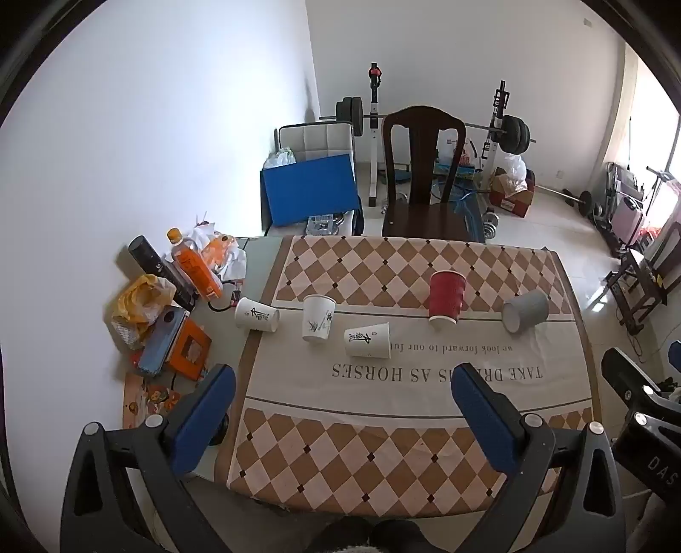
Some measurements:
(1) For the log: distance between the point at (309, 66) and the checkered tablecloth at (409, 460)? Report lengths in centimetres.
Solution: about 243.3 cm
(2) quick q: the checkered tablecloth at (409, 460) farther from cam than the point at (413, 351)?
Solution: nope
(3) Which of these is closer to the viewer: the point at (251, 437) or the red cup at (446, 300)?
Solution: the point at (251, 437)
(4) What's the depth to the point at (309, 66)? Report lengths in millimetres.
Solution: about 1536 mm
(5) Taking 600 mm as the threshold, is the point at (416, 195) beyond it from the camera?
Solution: yep
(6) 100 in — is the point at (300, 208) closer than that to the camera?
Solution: yep
